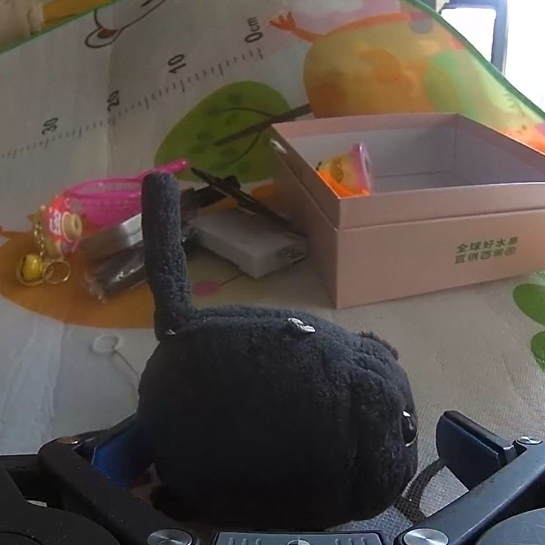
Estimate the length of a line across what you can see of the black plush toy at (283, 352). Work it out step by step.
Real span ≈ 6.8 cm
Edges: (155, 350), (396, 354)
Span in the image = √((396 − 155)² + (354 − 350)²) = 241 px
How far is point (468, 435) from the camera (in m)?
0.112
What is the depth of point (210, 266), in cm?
29.0
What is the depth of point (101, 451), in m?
0.099
